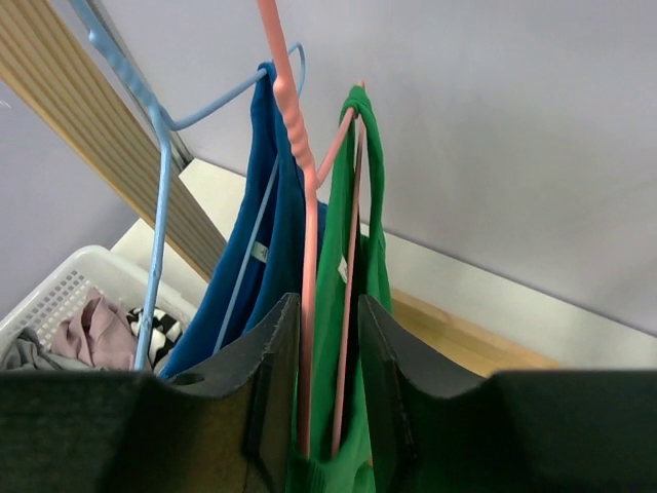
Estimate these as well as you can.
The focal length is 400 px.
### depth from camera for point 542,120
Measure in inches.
About 15.0 in.

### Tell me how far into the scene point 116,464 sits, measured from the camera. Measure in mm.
Around 31 mm.

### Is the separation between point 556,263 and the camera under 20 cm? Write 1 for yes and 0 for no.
0

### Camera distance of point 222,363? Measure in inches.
3.4 in.

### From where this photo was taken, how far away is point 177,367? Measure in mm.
211 mm.

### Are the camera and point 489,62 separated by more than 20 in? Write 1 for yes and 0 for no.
0

